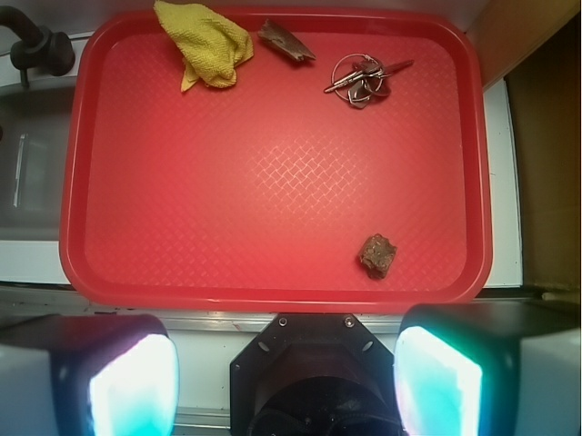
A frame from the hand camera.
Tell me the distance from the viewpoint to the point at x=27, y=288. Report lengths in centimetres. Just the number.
30.4
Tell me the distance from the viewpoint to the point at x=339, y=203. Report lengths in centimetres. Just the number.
29.1
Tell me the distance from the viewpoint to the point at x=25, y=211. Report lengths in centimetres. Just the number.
31.0
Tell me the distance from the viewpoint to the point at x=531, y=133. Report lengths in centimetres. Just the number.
27.4
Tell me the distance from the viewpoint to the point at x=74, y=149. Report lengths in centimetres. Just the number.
28.8
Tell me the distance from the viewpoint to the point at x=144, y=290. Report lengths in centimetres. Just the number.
28.4
